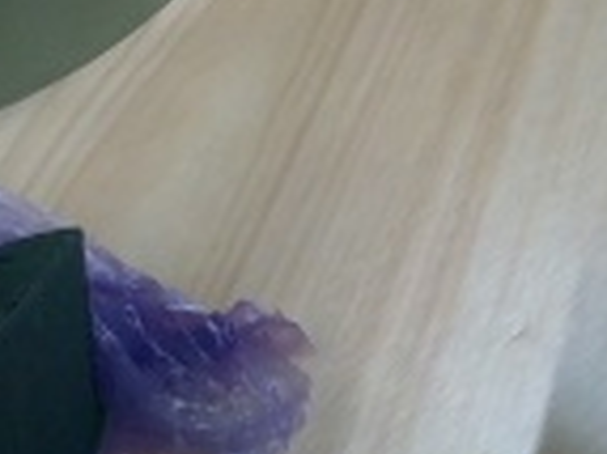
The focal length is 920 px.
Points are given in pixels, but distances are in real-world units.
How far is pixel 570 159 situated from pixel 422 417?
0.05m

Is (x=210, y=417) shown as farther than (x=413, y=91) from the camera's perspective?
No

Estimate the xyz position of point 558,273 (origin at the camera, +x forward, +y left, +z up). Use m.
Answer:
(0.125, -0.035, -0.007)

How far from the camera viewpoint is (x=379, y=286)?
121mm

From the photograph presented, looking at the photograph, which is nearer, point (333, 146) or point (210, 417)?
point (210, 417)

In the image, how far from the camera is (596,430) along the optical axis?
0.373ft

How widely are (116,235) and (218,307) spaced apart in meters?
0.02

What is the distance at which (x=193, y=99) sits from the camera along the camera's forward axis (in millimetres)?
133

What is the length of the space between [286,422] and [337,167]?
0.04 metres

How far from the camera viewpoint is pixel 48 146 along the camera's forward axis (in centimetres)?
12.7

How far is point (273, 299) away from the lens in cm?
11.9

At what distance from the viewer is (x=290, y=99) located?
135mm

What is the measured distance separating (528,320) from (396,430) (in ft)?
0.08

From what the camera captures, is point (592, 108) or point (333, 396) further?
point (592, 108)

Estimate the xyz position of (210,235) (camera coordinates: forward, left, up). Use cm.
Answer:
(12.2, 1.2, -0.1)

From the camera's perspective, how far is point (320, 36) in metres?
0.14

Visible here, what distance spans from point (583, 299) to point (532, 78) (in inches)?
1.50

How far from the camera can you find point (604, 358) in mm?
119

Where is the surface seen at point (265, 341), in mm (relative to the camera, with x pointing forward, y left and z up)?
(115, 5, -14)

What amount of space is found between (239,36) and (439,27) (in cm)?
3.2

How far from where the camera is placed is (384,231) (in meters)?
0.13
